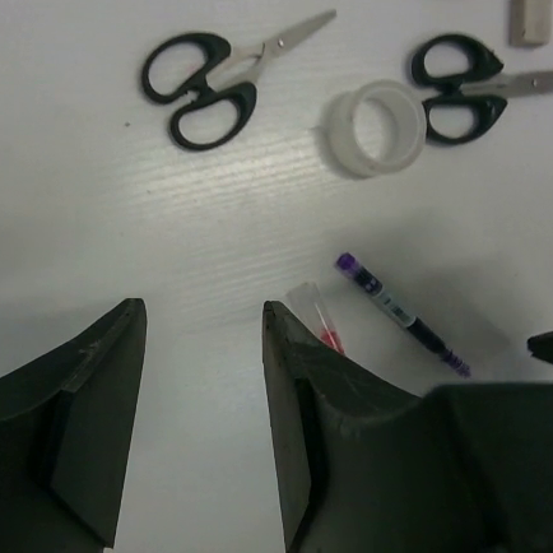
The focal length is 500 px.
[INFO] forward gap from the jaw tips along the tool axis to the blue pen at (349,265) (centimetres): 8.9
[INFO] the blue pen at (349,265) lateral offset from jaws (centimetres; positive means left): -7.8
